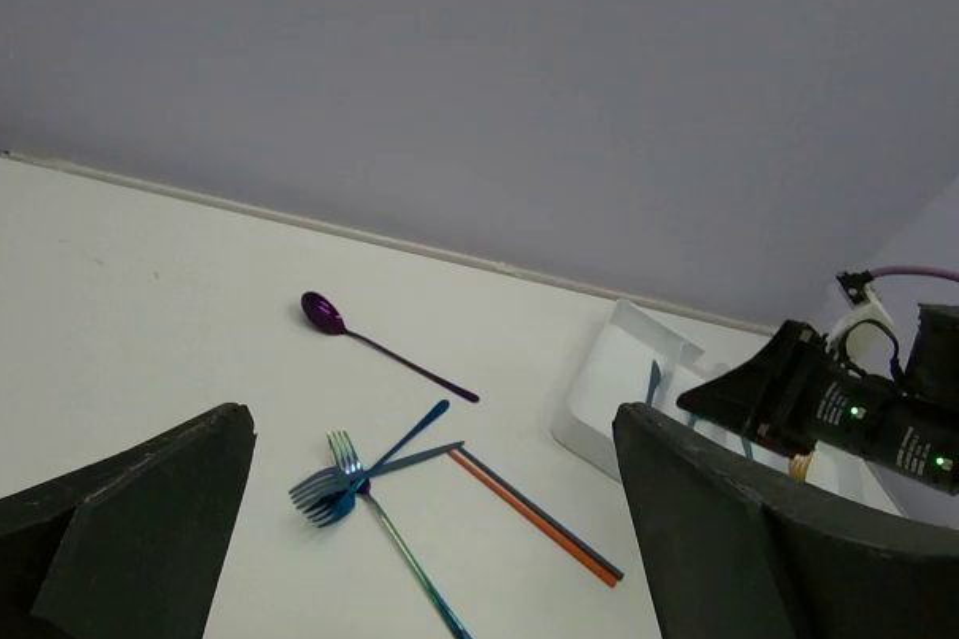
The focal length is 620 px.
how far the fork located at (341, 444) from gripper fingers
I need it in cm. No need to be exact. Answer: 40 cm from the fingertips.
